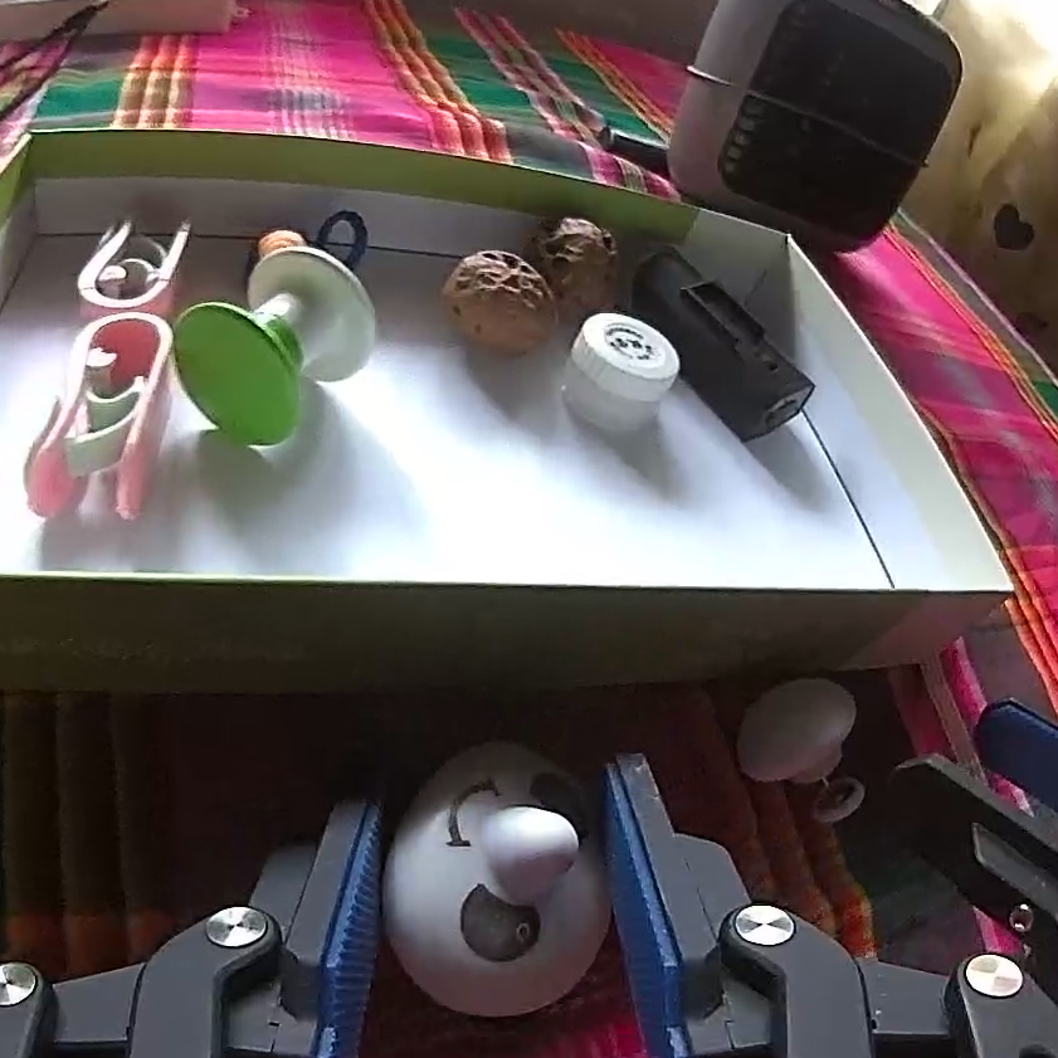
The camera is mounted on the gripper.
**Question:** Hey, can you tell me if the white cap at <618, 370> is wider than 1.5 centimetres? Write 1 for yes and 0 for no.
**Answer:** 1

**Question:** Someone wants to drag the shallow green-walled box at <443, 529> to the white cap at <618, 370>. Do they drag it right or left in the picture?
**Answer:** Right.

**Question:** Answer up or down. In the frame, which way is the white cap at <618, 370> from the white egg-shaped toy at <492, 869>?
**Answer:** Up.

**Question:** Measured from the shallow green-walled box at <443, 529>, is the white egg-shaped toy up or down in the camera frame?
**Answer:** Down.

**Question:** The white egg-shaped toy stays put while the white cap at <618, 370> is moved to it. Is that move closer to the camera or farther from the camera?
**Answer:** Closer.

